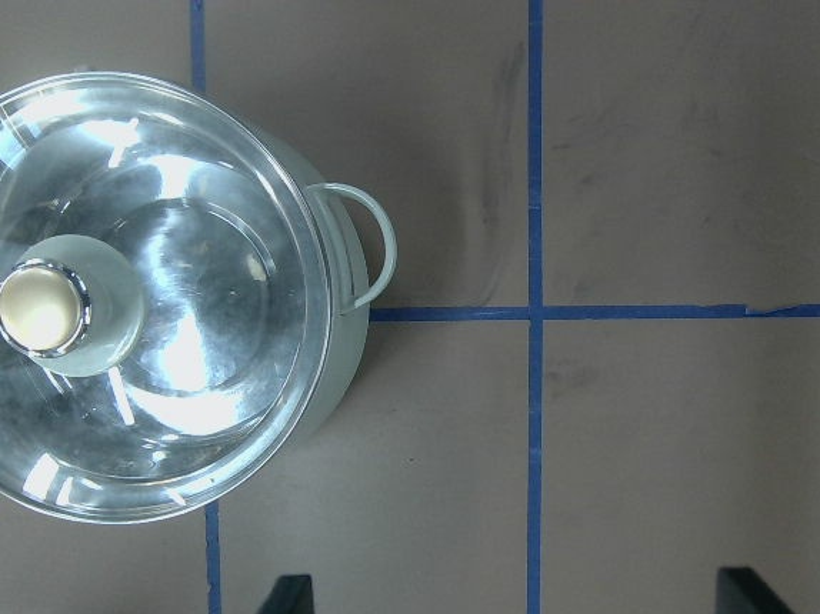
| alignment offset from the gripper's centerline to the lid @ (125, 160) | 22 cm left; 15 cm up. |
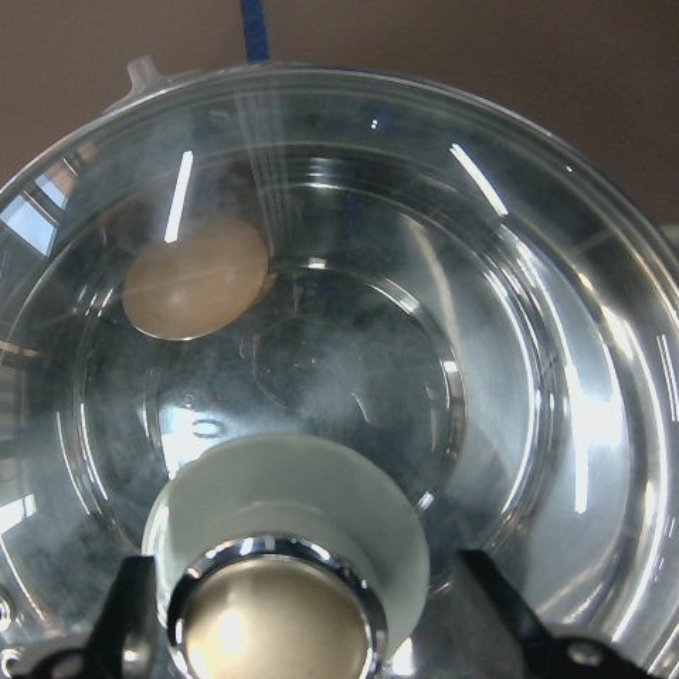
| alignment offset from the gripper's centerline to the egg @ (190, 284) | 4 cm left; 7 cm up. |
